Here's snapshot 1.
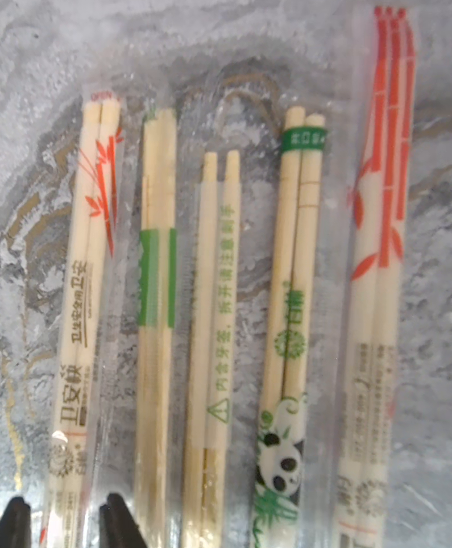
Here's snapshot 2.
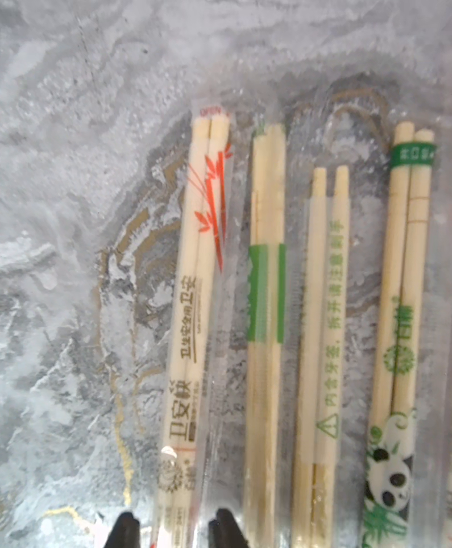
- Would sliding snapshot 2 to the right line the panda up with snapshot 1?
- No
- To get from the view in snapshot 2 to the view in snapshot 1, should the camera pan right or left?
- Right
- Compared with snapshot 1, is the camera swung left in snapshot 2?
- Yes
